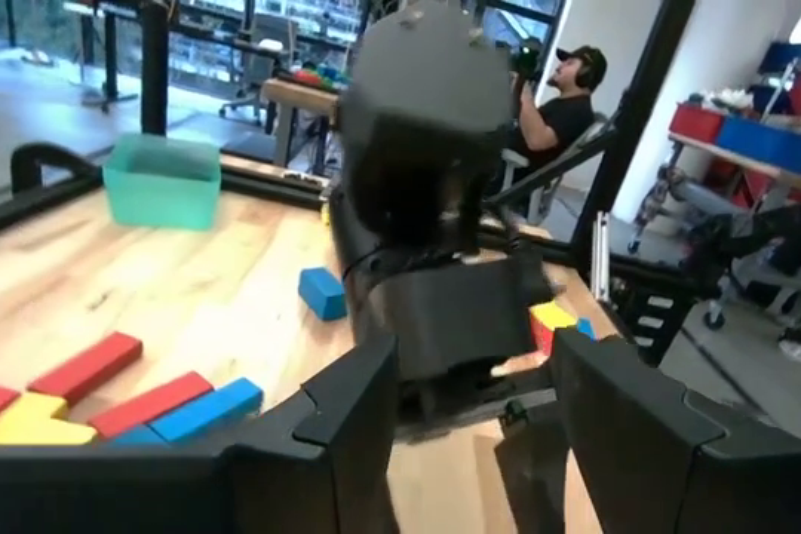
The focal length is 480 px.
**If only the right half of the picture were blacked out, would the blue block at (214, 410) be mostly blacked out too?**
no

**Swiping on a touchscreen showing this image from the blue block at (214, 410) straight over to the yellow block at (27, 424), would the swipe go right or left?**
left

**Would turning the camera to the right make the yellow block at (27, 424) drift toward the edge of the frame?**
yes

